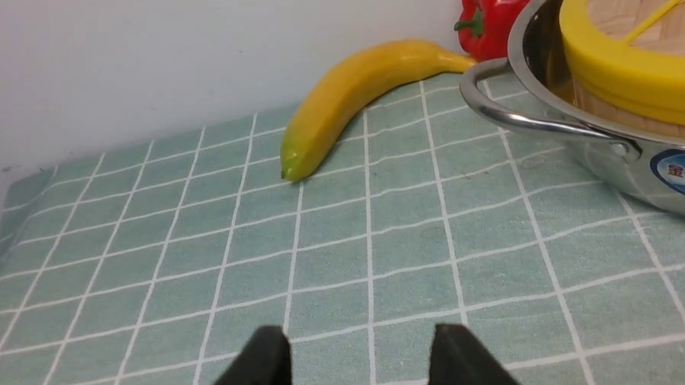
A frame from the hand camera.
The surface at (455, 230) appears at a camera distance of 40 cm.
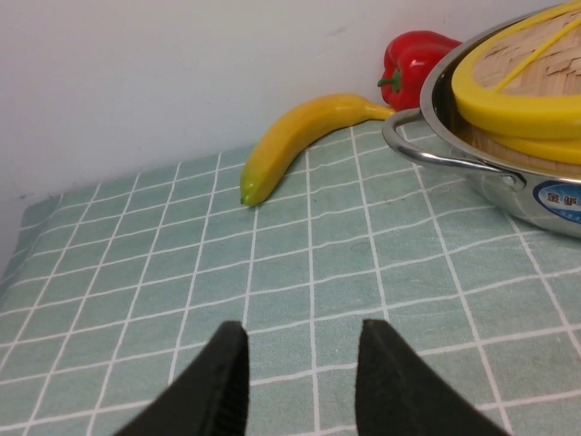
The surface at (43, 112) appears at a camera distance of 60 cm.
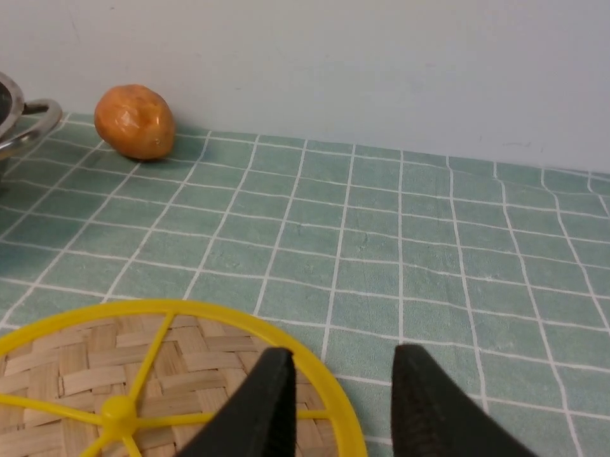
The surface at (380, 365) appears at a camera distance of 33 cm.
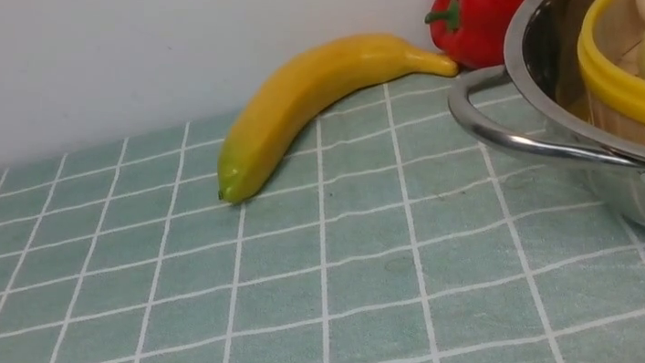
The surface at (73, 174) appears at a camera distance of 59 cm.
